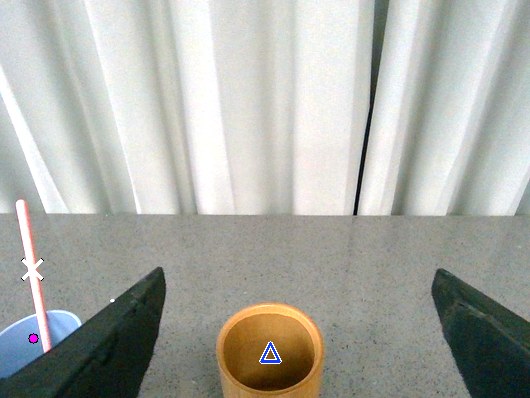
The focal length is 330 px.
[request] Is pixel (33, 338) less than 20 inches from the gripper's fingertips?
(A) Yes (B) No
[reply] (A)
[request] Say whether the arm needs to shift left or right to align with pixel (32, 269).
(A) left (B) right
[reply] (A)
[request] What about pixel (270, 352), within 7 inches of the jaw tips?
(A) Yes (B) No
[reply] (B)
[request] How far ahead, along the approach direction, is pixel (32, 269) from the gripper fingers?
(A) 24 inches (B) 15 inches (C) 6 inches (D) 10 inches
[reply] (C)
